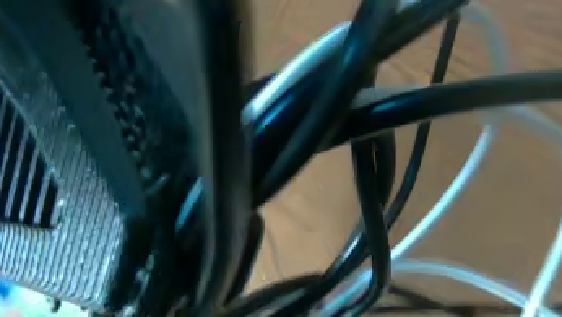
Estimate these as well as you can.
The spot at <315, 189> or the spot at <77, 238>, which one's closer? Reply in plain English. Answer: The spot at <77, 238> is in front.
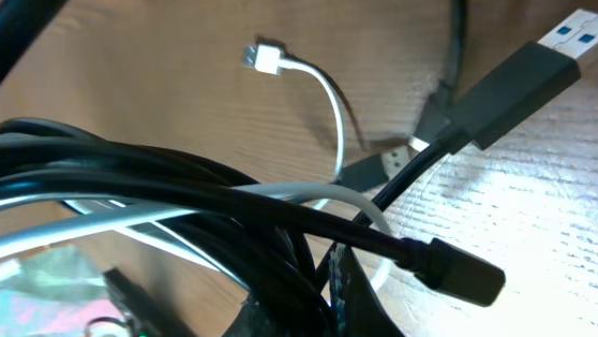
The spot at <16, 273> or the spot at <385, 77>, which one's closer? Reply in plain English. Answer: The spot at <385, 77> is in front.
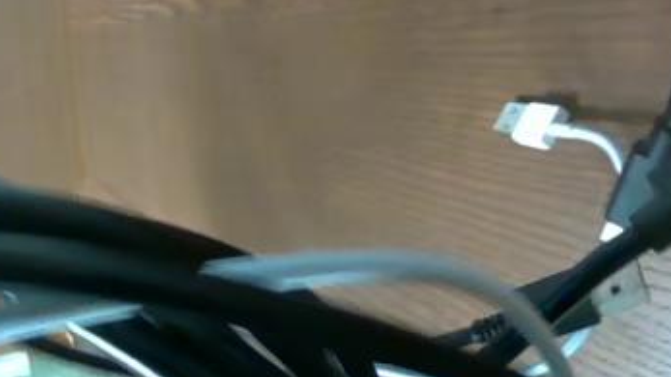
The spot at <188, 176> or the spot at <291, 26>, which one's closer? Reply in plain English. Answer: The spot at <291, 26> is in front.
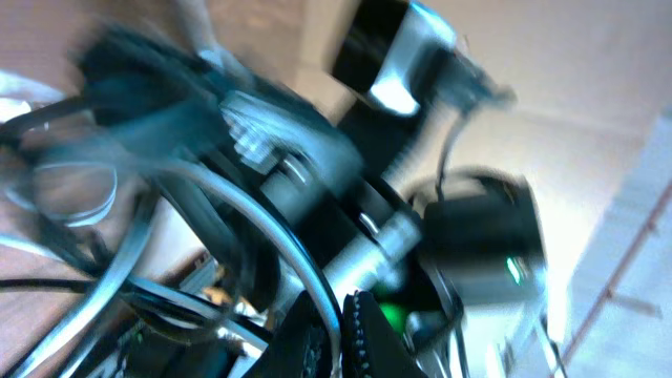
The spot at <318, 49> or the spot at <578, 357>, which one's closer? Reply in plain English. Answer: The spot at <318, 49> is in front.
